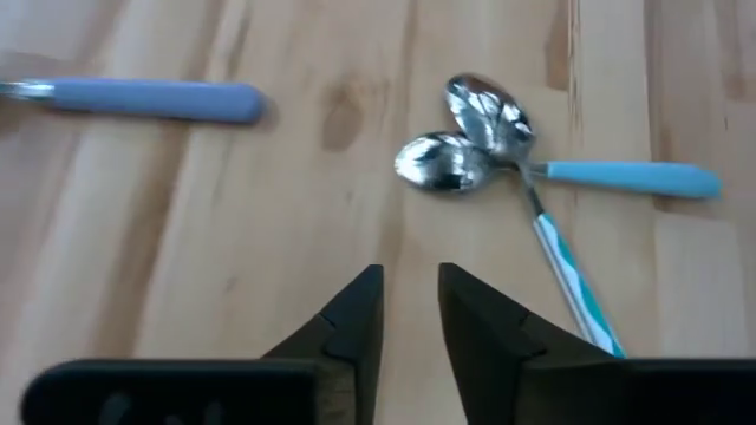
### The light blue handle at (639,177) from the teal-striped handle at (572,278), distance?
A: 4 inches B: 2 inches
B

